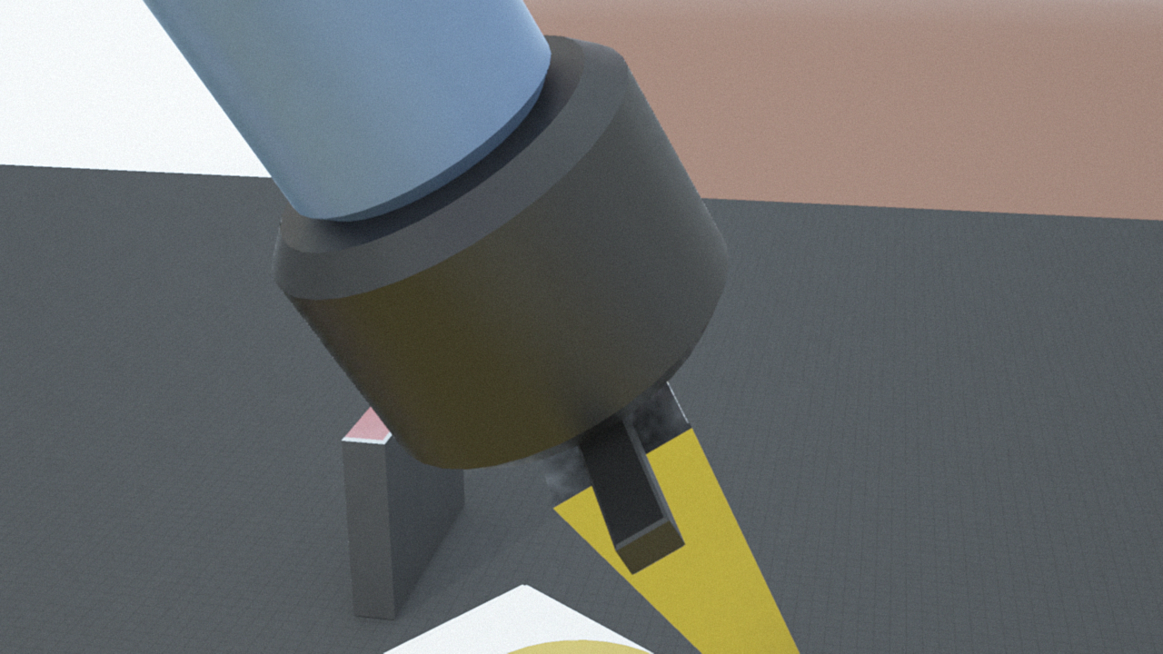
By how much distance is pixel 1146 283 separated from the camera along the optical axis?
390.4 centimetres

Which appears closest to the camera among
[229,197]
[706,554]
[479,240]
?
[479,240]

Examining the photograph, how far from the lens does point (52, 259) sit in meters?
4.167

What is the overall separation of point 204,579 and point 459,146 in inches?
94.75

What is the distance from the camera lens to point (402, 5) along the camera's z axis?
0.632ft

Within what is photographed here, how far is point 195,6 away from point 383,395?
0.064m

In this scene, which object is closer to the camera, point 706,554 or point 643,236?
point 643,236

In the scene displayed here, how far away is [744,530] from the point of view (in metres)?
2.628

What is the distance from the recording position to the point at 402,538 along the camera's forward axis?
236.2 cm

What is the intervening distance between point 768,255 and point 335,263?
399.5cm

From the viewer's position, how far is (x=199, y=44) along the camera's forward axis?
19.6cm

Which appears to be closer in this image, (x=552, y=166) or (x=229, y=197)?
(x=552, y=166)

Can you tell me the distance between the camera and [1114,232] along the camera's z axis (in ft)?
14.281

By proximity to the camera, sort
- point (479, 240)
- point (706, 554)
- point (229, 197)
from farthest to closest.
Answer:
point (229, 197)
point (706, 554)
point (479, 240)

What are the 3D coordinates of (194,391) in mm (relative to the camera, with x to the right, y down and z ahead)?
(-866, 144, 3252)

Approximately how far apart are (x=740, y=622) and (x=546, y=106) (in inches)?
4.00

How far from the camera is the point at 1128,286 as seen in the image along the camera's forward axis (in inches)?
152.89

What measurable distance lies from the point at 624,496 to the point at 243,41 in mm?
82

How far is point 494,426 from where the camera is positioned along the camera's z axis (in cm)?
21.5

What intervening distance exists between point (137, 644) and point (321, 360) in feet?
3.969

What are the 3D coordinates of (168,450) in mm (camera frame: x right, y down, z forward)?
(-843, 251, 2964)

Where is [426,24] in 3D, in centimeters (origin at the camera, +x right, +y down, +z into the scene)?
(-2.1, -4.1, 19.5)

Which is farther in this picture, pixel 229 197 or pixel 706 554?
pixel 229 197
